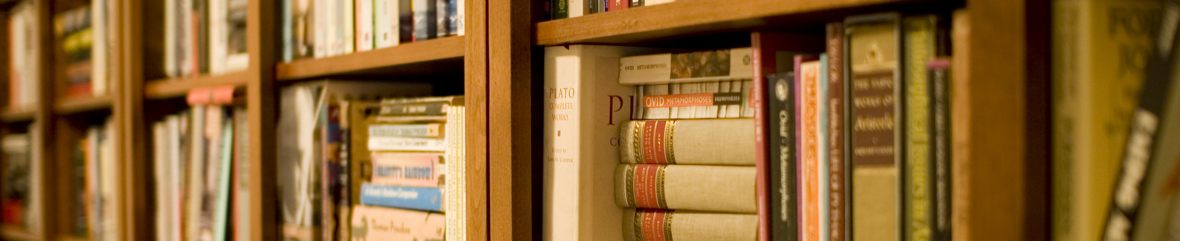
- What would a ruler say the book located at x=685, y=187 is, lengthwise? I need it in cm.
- 22.9 centimeters
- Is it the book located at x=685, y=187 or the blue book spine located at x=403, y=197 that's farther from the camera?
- the blue book spine
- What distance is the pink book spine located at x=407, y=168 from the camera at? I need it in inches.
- 83.7 inches
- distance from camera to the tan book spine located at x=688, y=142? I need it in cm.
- 169.9 centimeters
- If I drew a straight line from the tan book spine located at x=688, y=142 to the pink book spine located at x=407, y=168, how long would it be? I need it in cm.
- 69.5 centimeters
